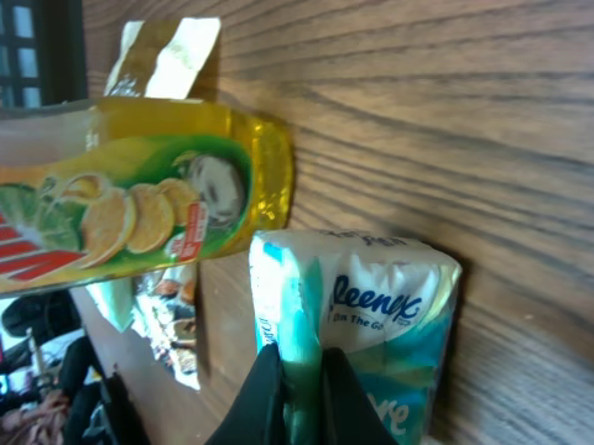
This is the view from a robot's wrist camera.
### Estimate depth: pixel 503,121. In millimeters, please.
92 millimeters

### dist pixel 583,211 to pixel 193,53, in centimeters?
18.4 centimeters

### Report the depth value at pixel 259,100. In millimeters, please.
175 millimeters

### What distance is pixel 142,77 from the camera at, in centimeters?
23.4 centimeters

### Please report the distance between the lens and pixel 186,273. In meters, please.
0.250 meters

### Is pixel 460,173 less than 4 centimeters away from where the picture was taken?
no

